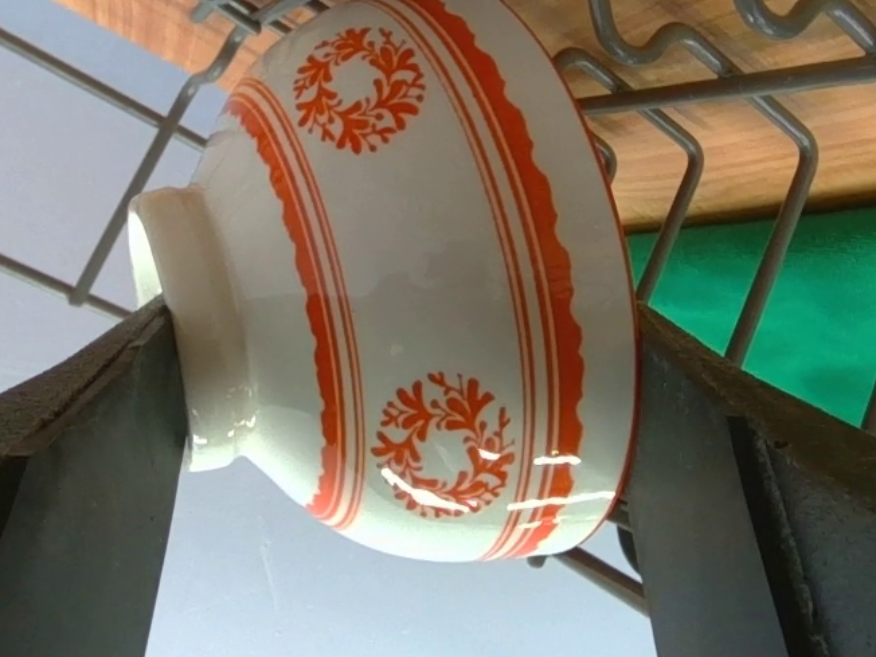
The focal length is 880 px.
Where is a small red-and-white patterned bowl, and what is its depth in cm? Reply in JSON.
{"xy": [411, 273], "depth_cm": 11.1}
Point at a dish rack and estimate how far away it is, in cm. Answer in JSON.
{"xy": [832, 63], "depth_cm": 13.1}
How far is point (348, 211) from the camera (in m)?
0.114
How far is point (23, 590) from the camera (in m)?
0.072
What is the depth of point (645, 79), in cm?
17.0
